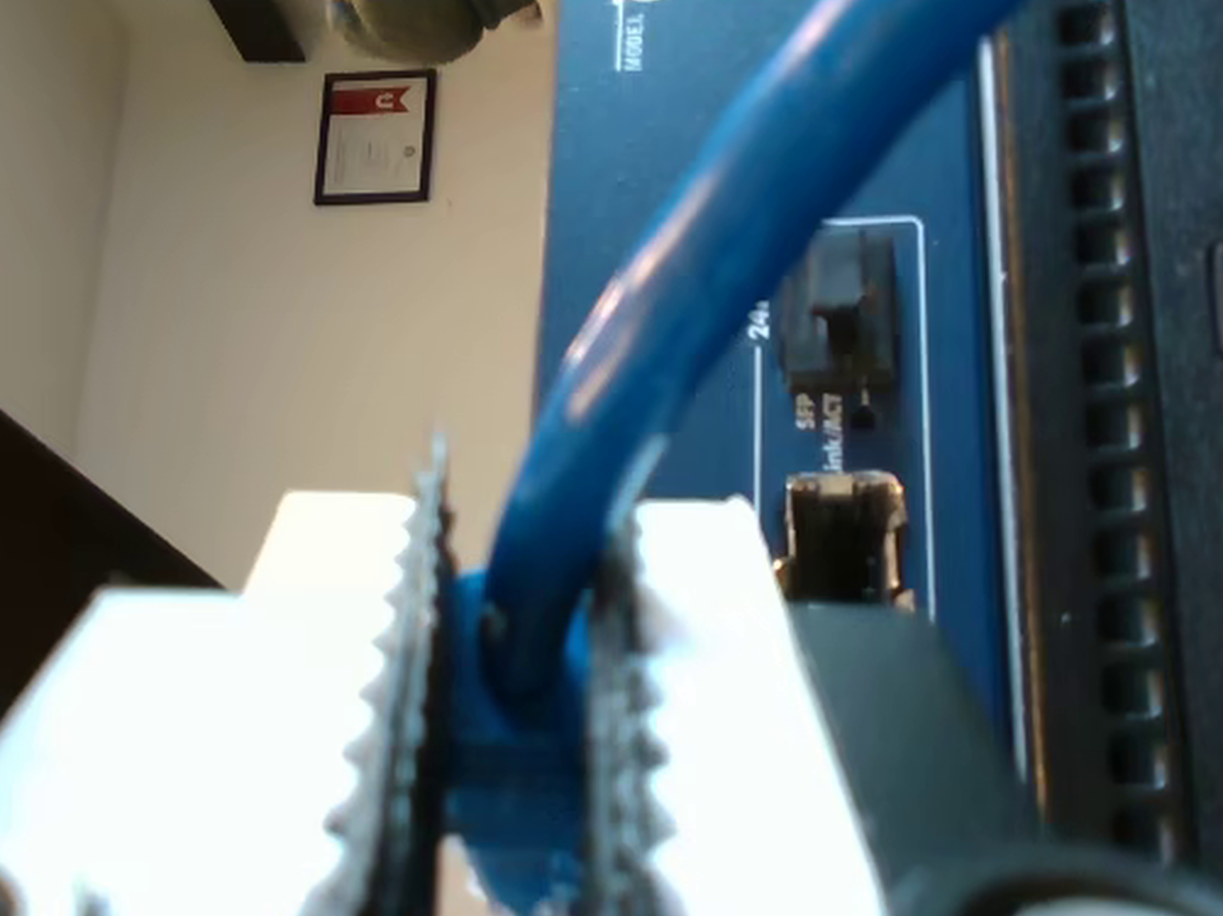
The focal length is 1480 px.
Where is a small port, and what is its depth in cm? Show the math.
Position in the image: (845, 538)
Edges: (787, 538), (901, 538)
Size in pixels = 901 - 787 = 114 px
Physical size ≈ 1.2 cm
Depth = focal length × physical size / size in pixels = 1480 × 1.2 / 114 = 15.6 cm
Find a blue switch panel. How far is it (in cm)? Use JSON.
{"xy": [955, 453], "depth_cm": 15.8}
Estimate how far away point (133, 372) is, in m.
4.474
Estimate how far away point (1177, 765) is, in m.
0.135
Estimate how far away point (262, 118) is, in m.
5.111
